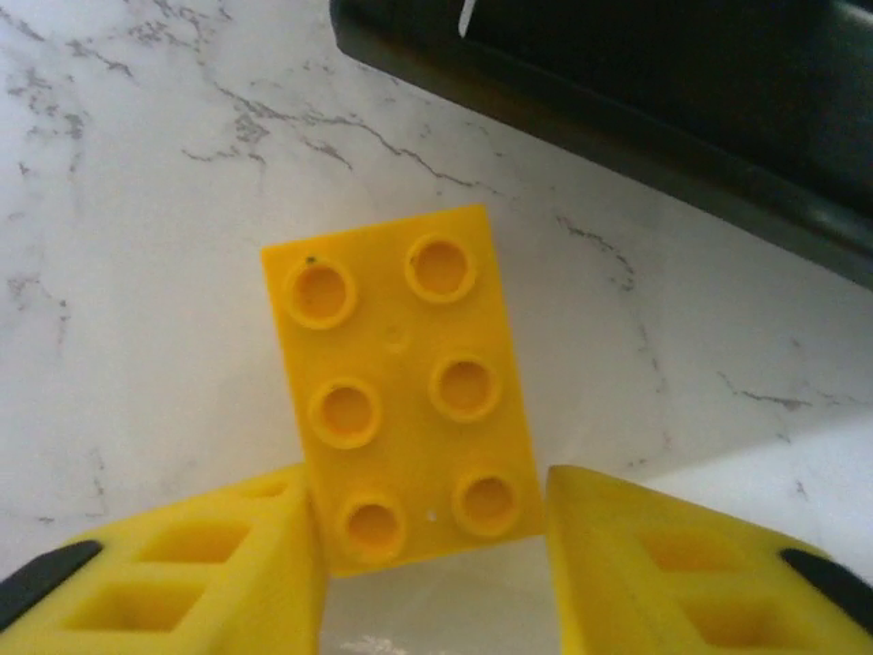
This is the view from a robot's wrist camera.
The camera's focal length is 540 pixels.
<question>What is the maximum extent of the yellow brick at (392, 326)?</question>
<answer>4.9 cm</answer>
<question>How much is the width of the yellow brick at (392, 326)?</question>
<answer>3.2 cm</answer>
